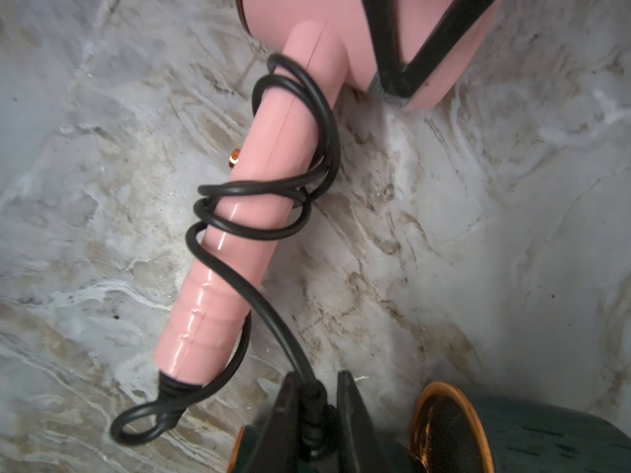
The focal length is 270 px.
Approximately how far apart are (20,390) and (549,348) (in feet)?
1.206

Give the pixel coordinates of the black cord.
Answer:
(250, 190)

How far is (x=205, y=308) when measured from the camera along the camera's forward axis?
120 millimetres

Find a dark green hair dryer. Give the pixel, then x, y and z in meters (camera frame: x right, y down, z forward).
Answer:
(540, 433), at (0.116, 0.095, 0.135)

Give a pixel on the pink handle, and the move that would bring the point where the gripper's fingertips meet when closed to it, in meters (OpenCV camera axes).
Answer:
[258,162], offset (-0.029, -0.082, 0.029)

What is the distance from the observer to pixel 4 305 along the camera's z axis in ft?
0.590

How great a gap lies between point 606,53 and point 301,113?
224mm

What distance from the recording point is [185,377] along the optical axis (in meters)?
0.122

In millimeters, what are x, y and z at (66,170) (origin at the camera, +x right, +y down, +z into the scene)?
(-164, -40, 177)

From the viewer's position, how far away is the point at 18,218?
17.7 cm

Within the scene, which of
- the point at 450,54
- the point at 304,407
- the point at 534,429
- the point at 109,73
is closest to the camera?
the point at 304,407

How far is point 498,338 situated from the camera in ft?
0.614

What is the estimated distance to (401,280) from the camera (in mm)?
184

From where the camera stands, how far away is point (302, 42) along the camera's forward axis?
12.3 centimetres

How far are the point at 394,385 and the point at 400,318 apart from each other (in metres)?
0.045

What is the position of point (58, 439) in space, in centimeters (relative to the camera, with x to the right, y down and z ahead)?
(-17.6, 13.0, 18.4)

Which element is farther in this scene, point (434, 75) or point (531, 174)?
point (531, 174)

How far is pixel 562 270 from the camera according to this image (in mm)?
186

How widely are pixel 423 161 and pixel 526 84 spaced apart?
0.087 meters

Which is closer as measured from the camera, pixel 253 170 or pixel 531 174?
pixel 253 170
